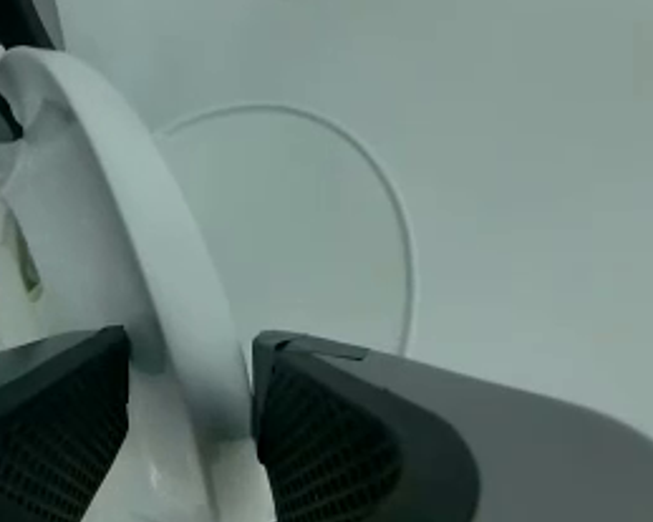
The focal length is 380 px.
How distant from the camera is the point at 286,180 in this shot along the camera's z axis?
0.26 m

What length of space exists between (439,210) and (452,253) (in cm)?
5.5

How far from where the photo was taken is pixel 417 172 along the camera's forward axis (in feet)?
1.58

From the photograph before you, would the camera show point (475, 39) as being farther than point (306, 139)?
Yes

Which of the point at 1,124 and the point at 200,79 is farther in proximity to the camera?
the point at 200,79

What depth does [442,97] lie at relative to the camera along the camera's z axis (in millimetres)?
436

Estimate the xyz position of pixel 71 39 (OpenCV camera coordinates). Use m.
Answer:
(-0.701, -0.613, 0.773)

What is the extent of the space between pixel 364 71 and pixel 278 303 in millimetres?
344

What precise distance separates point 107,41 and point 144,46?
0.17 meters

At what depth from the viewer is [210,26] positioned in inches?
21.57

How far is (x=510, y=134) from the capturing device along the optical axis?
1.371 ft

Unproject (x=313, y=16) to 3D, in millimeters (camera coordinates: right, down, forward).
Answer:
(1, -337, 467)

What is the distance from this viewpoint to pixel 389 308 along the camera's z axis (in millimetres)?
243

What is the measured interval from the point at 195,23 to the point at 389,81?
0.38 metres

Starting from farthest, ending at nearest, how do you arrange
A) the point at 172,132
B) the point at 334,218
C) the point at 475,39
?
1. the point at 475,39
2. the point at 172,132
3. the point at 334,218

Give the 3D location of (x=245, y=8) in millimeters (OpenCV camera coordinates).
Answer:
(-108, -398, 507)

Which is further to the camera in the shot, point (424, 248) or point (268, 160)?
point (424, 248)

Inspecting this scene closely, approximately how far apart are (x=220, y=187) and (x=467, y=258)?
330 millimetres

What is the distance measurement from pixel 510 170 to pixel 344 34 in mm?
269

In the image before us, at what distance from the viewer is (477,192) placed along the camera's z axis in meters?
0.46

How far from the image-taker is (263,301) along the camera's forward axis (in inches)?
11.23

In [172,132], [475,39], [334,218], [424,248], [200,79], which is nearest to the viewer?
[334,218]

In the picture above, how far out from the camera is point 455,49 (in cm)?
40.9
